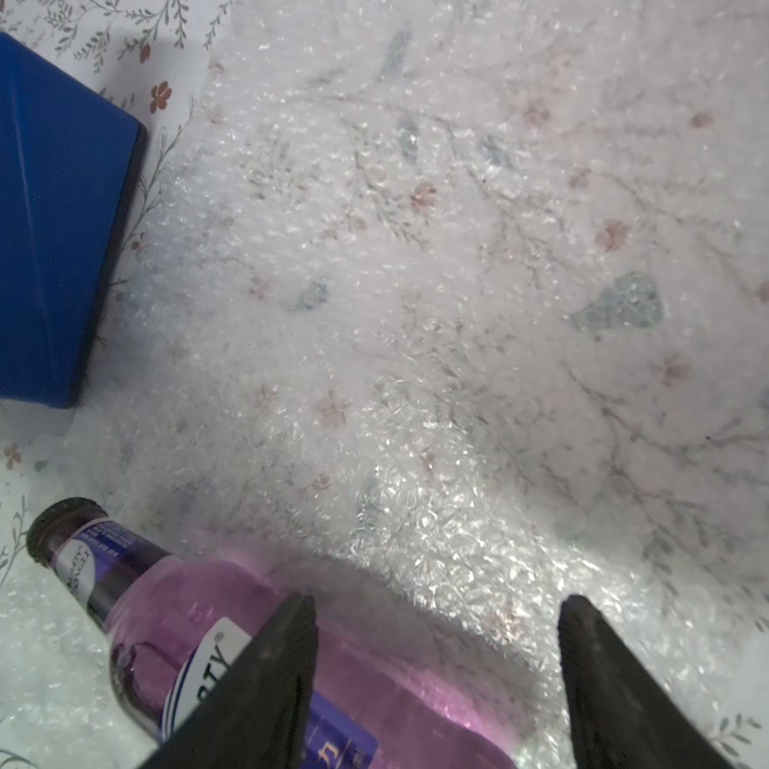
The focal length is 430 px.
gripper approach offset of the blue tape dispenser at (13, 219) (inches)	5
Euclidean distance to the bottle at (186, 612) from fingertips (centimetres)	10
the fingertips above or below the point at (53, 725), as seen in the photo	above
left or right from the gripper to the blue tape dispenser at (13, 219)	left
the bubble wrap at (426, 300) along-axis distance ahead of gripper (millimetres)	111
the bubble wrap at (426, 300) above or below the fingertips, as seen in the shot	above
